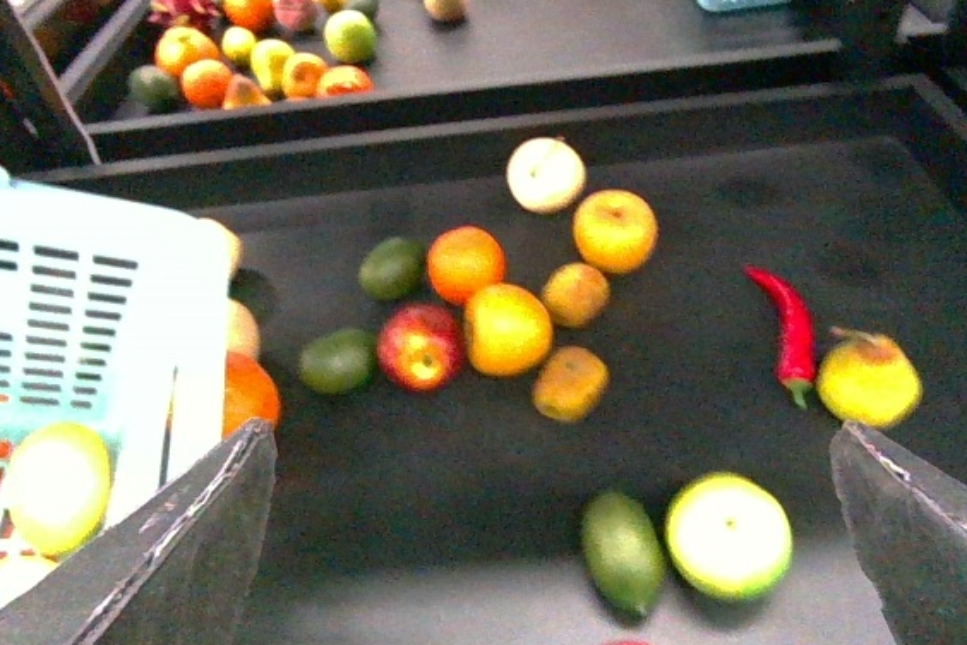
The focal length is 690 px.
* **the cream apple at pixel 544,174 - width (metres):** 0.092
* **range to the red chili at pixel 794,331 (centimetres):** 62.3
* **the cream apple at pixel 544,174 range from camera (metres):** 0.783
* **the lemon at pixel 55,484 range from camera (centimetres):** 41.9
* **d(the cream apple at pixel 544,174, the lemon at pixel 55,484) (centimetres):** 55.3
